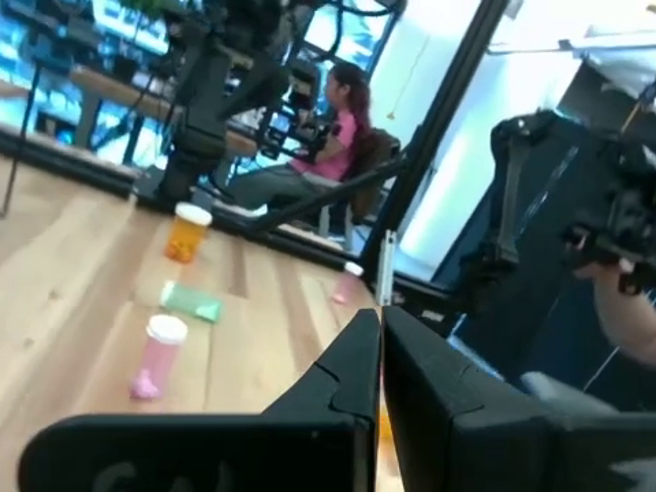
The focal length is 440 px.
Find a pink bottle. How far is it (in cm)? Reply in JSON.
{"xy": [166, 328], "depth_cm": 32.4}
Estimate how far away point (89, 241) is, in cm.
52.0
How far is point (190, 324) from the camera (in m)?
0.455
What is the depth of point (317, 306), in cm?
63.9
